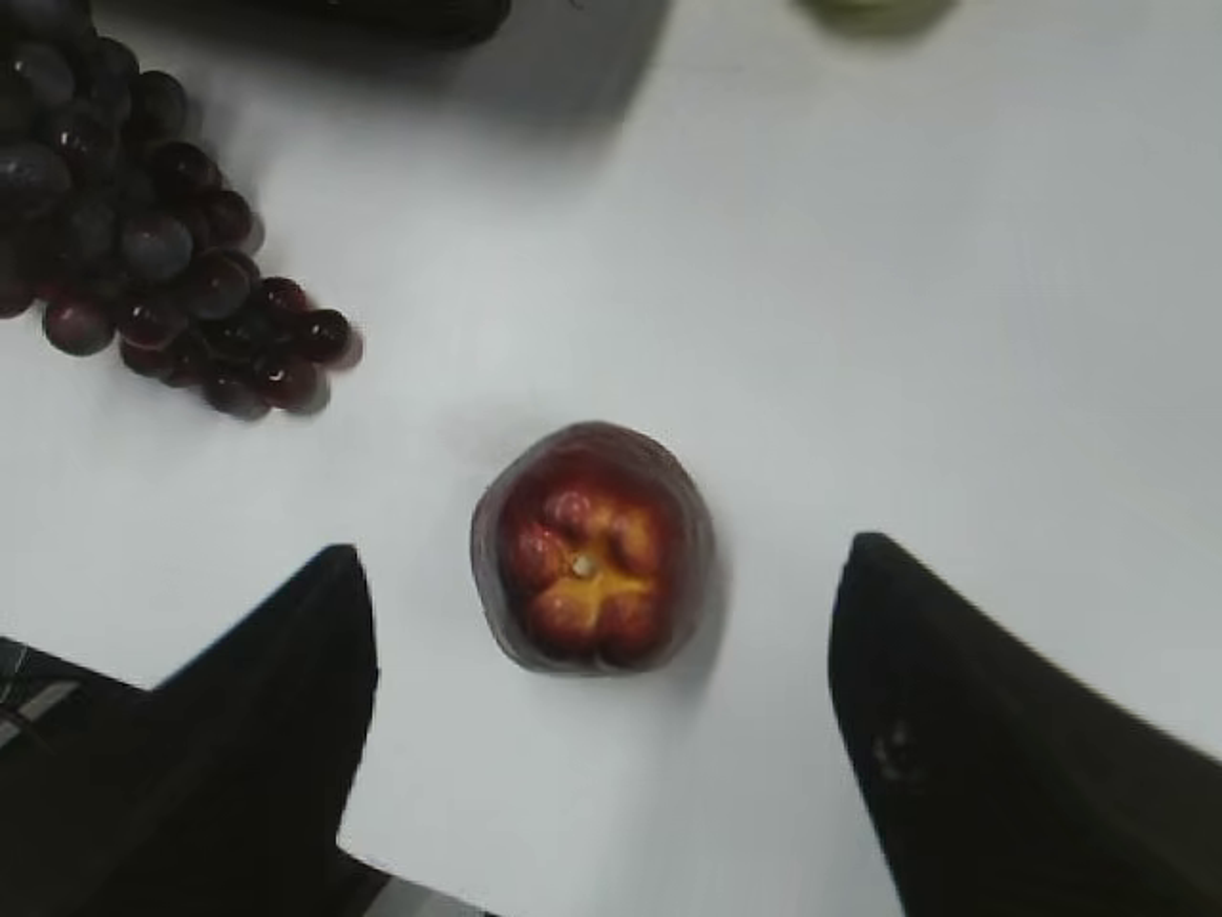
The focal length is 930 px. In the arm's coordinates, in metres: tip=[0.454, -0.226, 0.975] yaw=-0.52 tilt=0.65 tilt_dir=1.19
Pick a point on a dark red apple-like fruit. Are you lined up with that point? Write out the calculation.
Dark red apple-like fruit: at (592, 547)
Where the gripper would land, going straight down: (643, 625)
Error right in the image: about -0.012 m
Error up in the image: about 0.019 m
Image right, in the arm's axes = (cos(yaw), sin(yaw)) = (cos(-0.52), sin(-0.52)) = (0.868, -0.497)
Image up, in the arm's axes = (-sin(yaw), cos(yaw)) = (0.497, 0.868)
Move = error right * image right + error up * image up = -0.012 * (0.868, -0.497) + 0.019 * (0.497, 0.868) = (-0.001, 0.022) m
New position = tip + move = (0.454, -0.226) + (-0.001, 0.022) = (0.453, -0.204) m
Distance to move = sqrt((-0.001)^2 + 0.022^2) = 0.022 m
Lined up (within 0.02 m)? 0.022 >= 0.02, so no
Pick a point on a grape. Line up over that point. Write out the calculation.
Grape: at (144, 237)
Where the gripper would land, going straight down: (643, 625)
Error right in the image: about -0.128 m
Error up in the image: about 0.101 m
Image right, in the arm's axes = (cos(yaw), sin(yaw)) = (cos(-0.52), sin(-0.52)) = (0.868, -0.497)
Image up, in the arm's axes = (-sin(yaw), cos(yaw)) = (0.497, 0.868)
Move = error right * image right + error up * image up = -0.128 * (0.868, -0.497) + 0.101 * (0.497, 0.868) = (-0.061, 0.151) m
New position = tip + move = (0.454, -0.226) + (-0.061, 0.151) = (0.393, -0.075) m
Distance to move = sqrt((-0.061)^2 + 0.151^2) = 0.163 m
Lined up before moving (within 0.02 m)? 0.163 >= 0.02, so no
